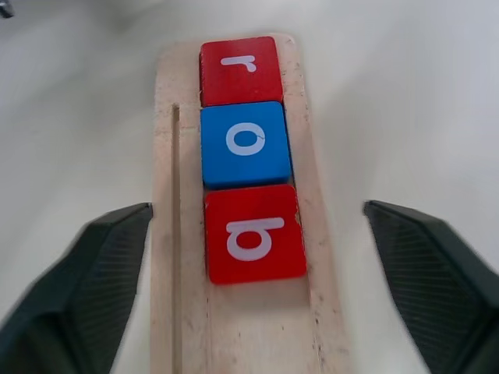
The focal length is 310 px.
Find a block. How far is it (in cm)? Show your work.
Position in the image: (239, 69)
Edge pixels: (201, 73), (278, 68)
Span in pixels = √((278 − 201)² + (73 − 68)²) = 77 px
Physical span ≈ 3.2 cm
Distance = focal length × physical span / span in pixels = 310 × 3.2 / 77 = 12.9 cm
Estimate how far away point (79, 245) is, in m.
0.067
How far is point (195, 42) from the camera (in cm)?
14.3
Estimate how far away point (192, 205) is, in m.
0.113
